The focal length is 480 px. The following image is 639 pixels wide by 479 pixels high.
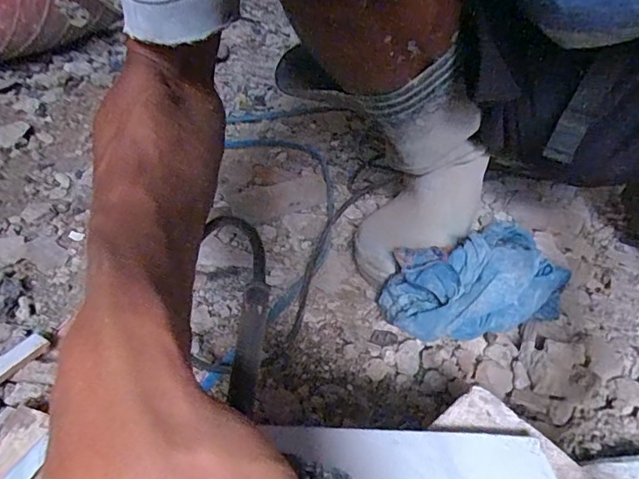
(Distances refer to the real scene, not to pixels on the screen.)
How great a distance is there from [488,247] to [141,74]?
313mm

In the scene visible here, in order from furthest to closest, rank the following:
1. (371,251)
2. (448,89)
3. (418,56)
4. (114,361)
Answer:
(371,251) → (448,89) → (418,56) → (114,361)

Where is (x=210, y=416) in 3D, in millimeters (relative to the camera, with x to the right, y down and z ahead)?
(-29, 47, 128)

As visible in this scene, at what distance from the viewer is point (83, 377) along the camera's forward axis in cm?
13.0

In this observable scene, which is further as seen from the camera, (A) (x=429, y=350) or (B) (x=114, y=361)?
(A) (x=429, y=350)

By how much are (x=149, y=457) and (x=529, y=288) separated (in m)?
0.370

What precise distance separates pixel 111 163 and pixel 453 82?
0.856 feet

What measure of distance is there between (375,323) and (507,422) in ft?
0.568

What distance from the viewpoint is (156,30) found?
26.8 cm

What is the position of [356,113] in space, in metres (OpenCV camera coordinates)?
(0.066, -0.224, 0.855)

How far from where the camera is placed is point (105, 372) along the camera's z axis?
0.422 feet

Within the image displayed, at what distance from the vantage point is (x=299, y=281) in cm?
49.2

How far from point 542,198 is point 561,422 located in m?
0.383

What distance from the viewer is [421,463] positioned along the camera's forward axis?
0.824ft

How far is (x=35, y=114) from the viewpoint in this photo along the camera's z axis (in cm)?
72.7

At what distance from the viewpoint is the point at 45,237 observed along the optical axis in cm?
51.7

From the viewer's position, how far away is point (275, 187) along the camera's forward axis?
60.9cm

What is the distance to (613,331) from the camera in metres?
0.481

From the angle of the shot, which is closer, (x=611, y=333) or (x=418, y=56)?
(x=418, y=56)

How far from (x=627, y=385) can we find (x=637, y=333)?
8.3 centimetres

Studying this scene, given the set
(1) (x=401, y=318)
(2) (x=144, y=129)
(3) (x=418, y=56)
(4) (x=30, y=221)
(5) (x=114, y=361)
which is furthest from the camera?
(4) (x=30, y=221)

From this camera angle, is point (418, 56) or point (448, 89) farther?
point (448, 89)

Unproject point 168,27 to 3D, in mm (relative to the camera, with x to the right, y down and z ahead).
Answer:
(-83, -117, 264)
